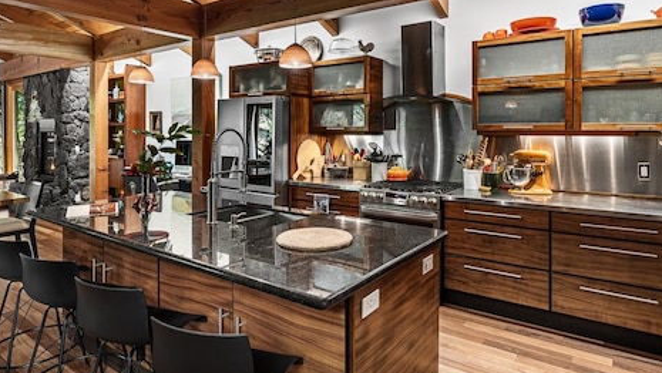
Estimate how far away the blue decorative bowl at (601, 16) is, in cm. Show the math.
Edge pixels: (579, 16), (624, 11)
Actual size ~ 33.5 cm
Apparent size = sqrt((624 - 579)**2 + (16 - 11)**2) = 45 px
Focal length ~ 440 px
Depth = focal length * actual size / apparent size = 440 * 33.5 / 45 = 327.6 cm
